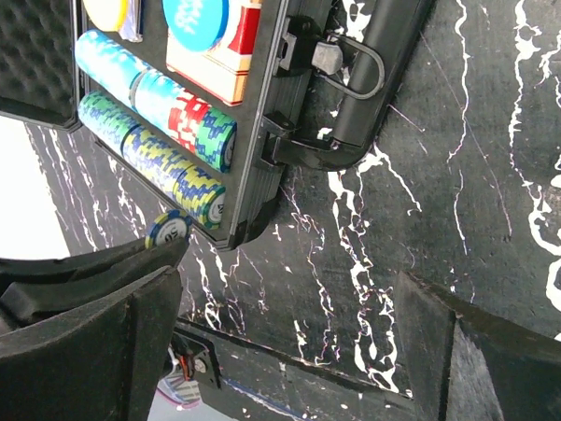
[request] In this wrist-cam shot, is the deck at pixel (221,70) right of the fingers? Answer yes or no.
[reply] No
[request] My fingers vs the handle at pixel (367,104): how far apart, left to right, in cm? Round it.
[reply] Just about 5 centimeters to the right.
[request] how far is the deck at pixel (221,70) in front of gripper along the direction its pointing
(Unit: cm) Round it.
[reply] 15 centimeters ahead.
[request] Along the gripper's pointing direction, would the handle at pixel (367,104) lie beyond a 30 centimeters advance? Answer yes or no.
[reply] No
